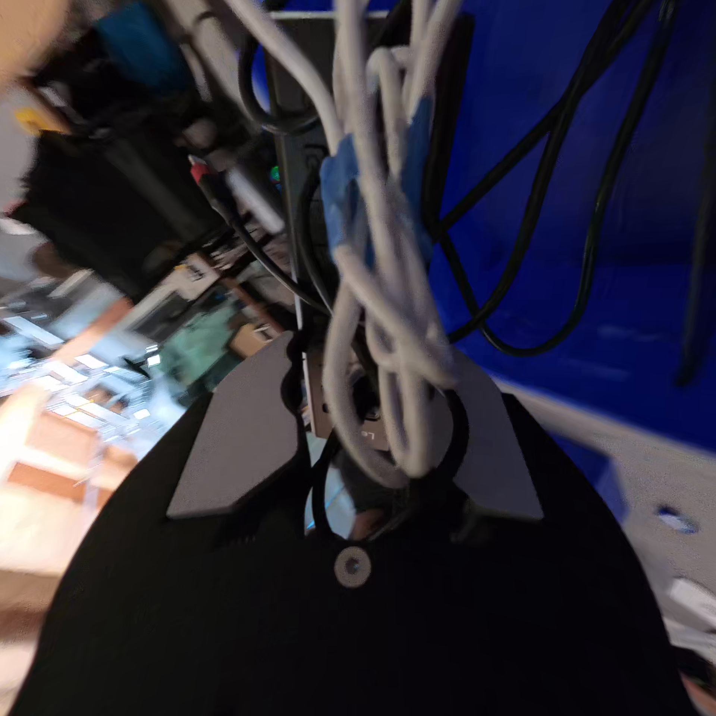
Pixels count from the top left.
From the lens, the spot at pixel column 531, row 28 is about 140 millimetres away.
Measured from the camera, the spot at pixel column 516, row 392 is 425 millimetres away.
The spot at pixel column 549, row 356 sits 186 millimetres from the camera.
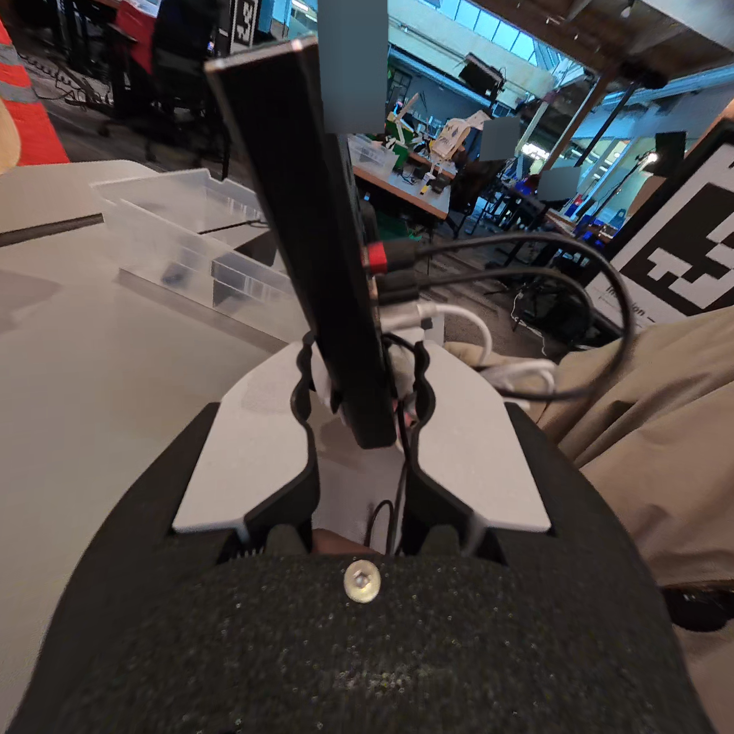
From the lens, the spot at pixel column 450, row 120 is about 2271 millimetres away.
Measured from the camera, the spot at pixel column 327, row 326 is 111 millimetres away.
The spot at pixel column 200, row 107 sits 2455 millimetres from the camera.
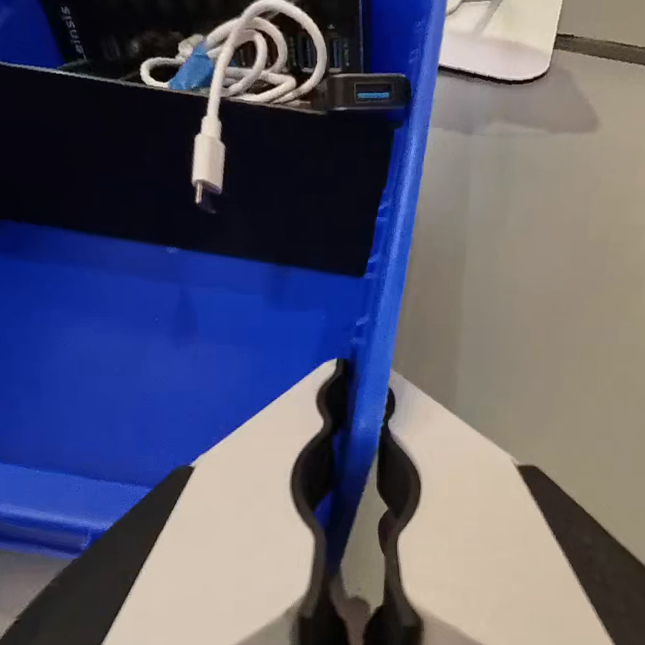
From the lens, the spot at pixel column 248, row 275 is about 256 millimetres away.
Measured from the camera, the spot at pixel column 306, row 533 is 77 millimetres away.
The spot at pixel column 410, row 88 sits 193 millimetres from the camera.
